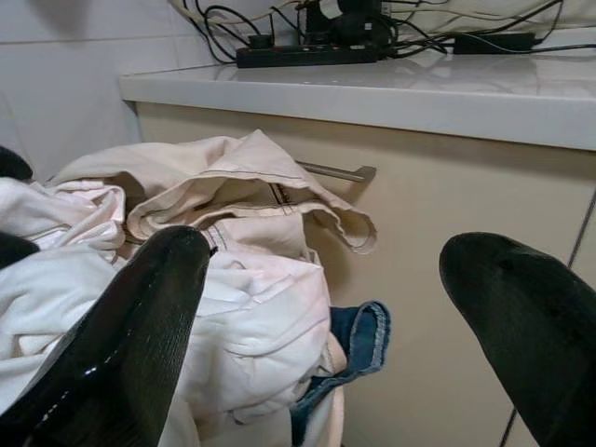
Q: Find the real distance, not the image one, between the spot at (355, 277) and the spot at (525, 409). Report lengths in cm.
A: approximately 36.2 centimeters
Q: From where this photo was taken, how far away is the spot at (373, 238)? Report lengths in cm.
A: approximately 34.3 centimeters
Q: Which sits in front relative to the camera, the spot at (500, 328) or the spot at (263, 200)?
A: the spot at (500, 328)
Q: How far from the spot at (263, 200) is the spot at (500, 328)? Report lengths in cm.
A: approximately 24.2 centimeters
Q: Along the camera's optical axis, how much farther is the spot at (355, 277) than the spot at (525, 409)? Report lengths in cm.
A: approximately 36.0 centimeters
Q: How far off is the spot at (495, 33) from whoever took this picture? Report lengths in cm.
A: approximately 66.6 centimeters
